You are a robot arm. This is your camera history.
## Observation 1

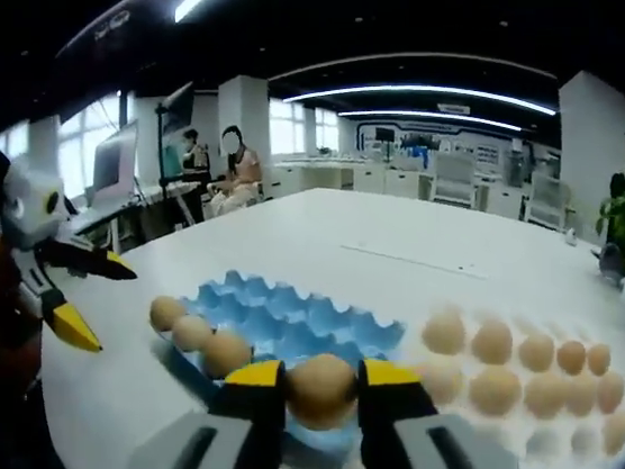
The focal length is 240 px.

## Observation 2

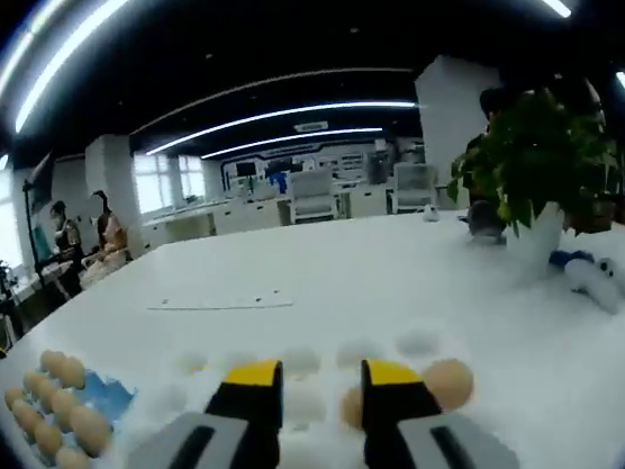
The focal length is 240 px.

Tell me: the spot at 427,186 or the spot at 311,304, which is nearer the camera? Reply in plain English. The spot at 311,304 is closest.
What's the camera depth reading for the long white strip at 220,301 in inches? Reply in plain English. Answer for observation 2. Maybe 14.3 inches.
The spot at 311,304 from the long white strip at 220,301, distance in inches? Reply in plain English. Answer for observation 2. Roughly 6.3 inches.
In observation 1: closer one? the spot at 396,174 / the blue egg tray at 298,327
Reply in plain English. Pretty sure it's the blue egg tray at 298,327.
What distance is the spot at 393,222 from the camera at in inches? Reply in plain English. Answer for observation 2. 30.7 inches.
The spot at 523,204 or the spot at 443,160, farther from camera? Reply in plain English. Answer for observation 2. Looks like the spot at 443,160.
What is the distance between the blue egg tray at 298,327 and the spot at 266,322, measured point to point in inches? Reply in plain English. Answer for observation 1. 1.5 inches or so.
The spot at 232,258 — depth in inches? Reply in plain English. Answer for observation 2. 24.0 inches or so.
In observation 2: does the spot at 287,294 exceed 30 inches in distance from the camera no
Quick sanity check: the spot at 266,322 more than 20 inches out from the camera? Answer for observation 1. no
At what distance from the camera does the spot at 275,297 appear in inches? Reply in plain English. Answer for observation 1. Its depth is about 10.5 inches.
